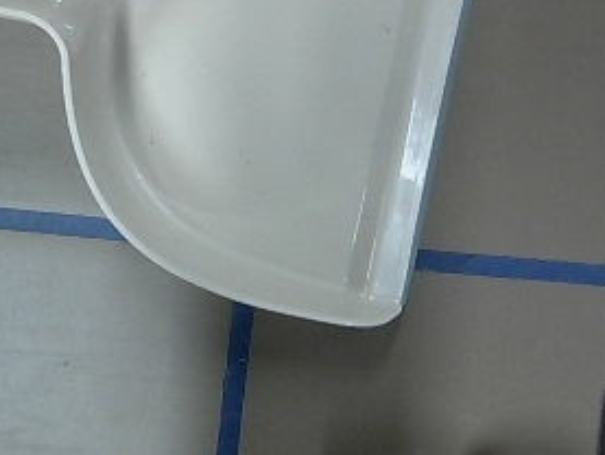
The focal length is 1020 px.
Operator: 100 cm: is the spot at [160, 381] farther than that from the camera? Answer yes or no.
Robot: No.
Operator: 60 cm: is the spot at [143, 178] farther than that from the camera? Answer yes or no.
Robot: No.
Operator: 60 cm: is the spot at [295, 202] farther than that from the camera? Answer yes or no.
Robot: No.
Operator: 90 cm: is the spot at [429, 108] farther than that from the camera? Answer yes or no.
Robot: No.
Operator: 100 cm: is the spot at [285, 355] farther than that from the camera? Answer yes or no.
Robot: No.
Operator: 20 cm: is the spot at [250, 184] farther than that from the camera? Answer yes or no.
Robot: Yes.
